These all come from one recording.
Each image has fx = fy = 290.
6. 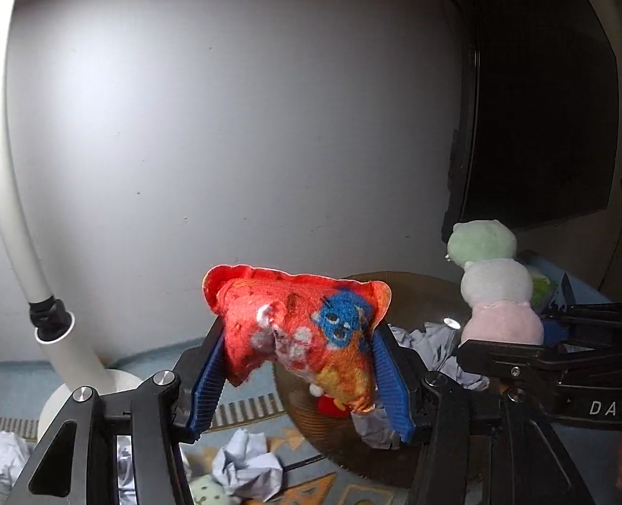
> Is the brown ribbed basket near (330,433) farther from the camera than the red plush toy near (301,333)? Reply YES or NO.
YES
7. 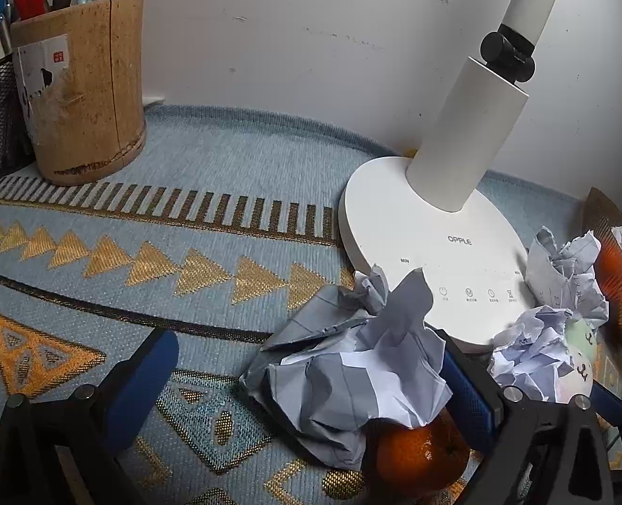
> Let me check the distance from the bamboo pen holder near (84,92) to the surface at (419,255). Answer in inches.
12.2 inches
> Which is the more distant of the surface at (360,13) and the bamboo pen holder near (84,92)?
the surface at (360,13)
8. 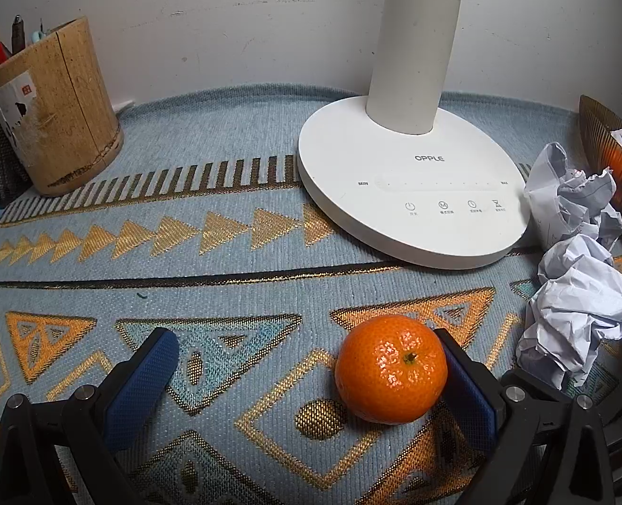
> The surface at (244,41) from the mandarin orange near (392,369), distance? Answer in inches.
13.7 inches
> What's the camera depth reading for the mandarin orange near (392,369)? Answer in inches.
4.3 inches
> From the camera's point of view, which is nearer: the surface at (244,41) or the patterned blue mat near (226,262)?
the patterned blue mat near (226,262)
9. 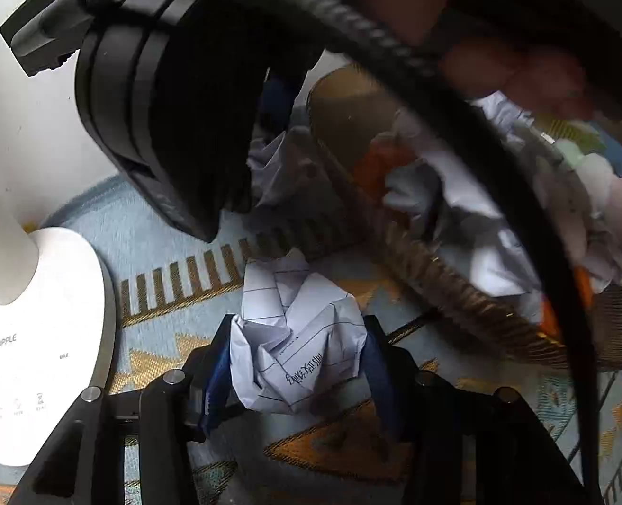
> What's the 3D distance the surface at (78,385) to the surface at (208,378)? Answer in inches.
3.1 inches
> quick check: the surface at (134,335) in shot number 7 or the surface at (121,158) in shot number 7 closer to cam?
the surface at (134,335) in shot number 7
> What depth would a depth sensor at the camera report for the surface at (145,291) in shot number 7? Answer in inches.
6.9 inches
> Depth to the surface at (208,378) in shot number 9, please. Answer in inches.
2.9 inches
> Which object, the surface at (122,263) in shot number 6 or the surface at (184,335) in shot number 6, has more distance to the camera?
the surface at (184,335) in shot number 6
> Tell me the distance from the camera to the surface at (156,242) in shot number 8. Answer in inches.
8.0 inches
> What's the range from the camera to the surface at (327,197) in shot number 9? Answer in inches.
6.7 inches
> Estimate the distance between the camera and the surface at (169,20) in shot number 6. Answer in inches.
6.2 inches
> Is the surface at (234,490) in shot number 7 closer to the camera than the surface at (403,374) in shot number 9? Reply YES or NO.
NO
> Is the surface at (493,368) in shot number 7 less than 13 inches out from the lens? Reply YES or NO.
YES
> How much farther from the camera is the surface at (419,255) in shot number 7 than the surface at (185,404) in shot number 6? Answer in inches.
6.3 inches
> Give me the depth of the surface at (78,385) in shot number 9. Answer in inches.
3.5 inches
